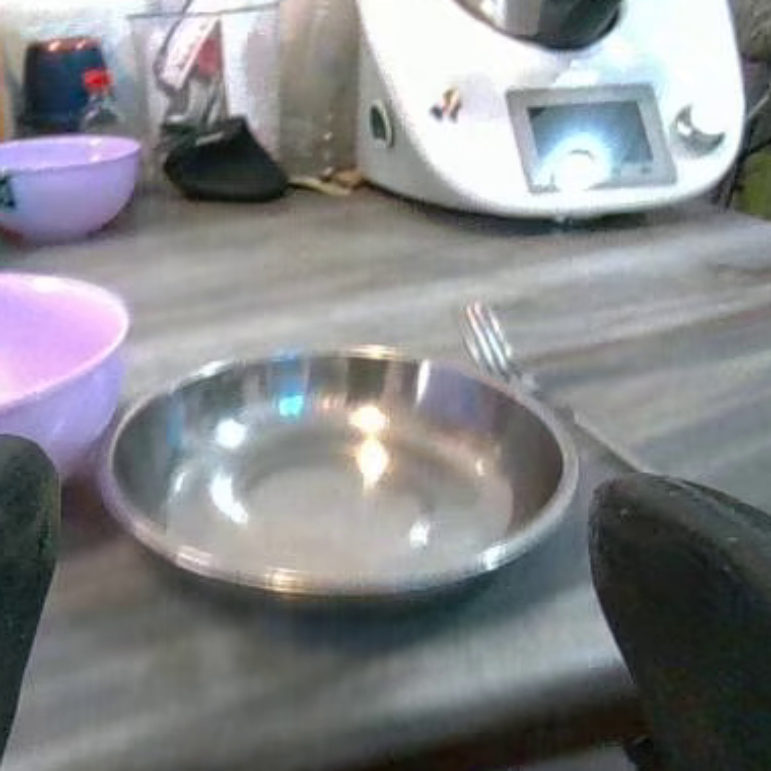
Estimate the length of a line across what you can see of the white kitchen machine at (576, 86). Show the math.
Actual size ≈ 29.0 cm
Endpoints: (360, 86), (741, 86)
Size in pixels = 741 - 360 = 381 px
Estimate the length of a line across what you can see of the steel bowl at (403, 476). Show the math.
Actual size ≈ 14.9 cm
Endpoints: (100, 476), (577, 476)
Size in pixels = 577 - 100 = 477 px
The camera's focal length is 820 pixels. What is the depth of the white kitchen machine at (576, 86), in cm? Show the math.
Distance from the camera = focal length · actual size / size in pixels = 820 · 29.0 / 381 = 62.4 cm
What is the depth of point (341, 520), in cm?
28.6
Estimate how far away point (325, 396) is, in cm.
32.9
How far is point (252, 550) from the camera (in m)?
0.27
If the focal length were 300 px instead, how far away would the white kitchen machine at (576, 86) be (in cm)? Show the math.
Distance from the camera = focal length · actual size / size in pixels = 300 · 29.0 / 381 = 22.8 cm
